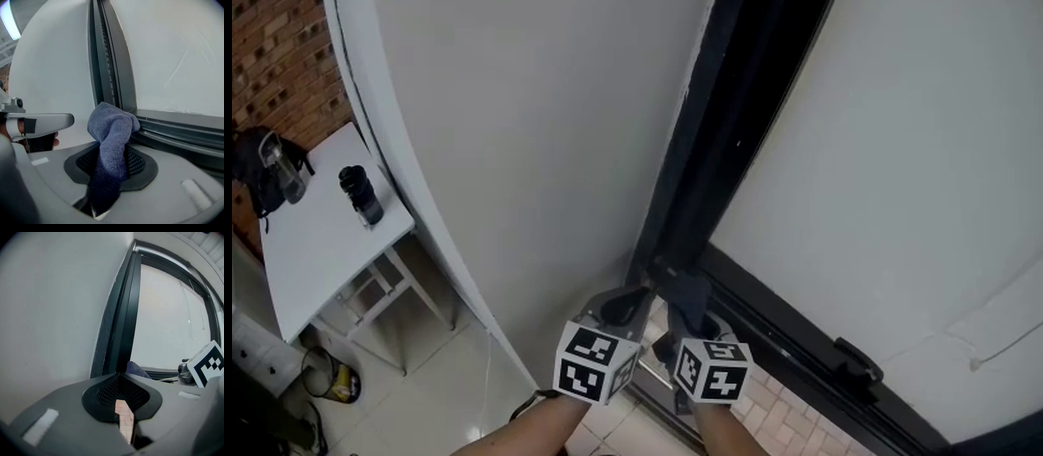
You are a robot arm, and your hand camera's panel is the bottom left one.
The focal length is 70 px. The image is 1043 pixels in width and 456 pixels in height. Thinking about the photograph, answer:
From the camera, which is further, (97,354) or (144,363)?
(144,363)

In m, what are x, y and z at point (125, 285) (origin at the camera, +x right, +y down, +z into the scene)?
(0.045, -0.214, 0.190)

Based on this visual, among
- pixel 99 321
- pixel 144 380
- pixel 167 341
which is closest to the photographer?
pixel 144 380

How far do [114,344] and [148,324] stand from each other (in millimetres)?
199

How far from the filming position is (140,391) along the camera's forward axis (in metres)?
0.061

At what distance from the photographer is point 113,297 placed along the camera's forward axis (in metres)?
0.181

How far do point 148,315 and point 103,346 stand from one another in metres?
0.253

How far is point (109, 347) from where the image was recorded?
0.589 ft

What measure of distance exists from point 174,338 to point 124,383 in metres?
0.339

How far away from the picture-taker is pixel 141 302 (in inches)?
10.55

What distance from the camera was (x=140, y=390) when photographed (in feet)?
0.201

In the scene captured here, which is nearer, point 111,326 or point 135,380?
point 135,380

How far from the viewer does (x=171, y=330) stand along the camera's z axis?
24.8 cm

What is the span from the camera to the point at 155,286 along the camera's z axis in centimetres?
26.4

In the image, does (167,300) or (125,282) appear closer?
(125,282)

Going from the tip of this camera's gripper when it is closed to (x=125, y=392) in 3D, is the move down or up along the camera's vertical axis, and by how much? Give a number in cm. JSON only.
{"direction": "down", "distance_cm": 2.5}

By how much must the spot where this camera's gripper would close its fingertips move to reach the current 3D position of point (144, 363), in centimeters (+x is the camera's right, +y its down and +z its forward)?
(12.0, 3.0, 14.5)

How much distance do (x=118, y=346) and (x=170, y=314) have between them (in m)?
0.339

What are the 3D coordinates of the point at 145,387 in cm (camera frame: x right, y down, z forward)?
(3.7, 4.9, 6.0)

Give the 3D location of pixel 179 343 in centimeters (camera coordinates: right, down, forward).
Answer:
(34.2, 0.0, 24.0)

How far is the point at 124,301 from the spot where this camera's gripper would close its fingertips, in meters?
0.206

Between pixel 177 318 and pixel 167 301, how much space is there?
0.113 m

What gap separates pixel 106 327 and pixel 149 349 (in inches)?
8.04

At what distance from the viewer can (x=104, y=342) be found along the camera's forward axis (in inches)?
6.92

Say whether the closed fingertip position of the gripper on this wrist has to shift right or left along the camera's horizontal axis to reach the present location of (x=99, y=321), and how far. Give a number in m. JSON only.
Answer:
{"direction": "left", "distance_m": 0.055}

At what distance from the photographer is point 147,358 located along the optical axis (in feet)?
0.834

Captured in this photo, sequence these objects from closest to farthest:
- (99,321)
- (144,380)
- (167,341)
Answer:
(144,380) → (99,321) → (167,341)
